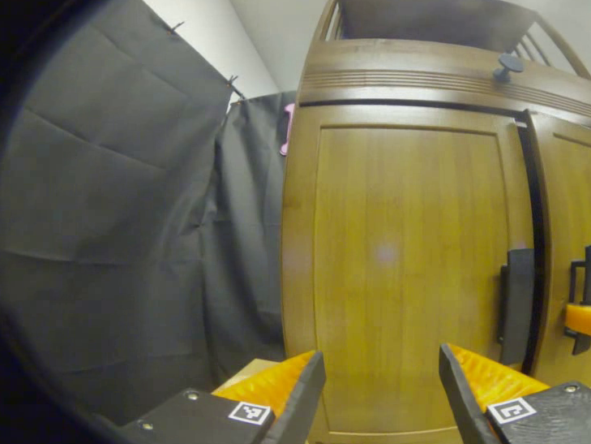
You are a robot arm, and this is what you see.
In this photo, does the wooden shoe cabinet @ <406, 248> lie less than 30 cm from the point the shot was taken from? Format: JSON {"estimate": true}
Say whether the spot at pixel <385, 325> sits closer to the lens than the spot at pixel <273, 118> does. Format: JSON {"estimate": true}
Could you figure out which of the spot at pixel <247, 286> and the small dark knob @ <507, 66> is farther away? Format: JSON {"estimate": "spot at pixel <247, 286>"}
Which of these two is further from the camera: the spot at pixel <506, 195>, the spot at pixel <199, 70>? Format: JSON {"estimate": "spot at pixel <199, 70>"}
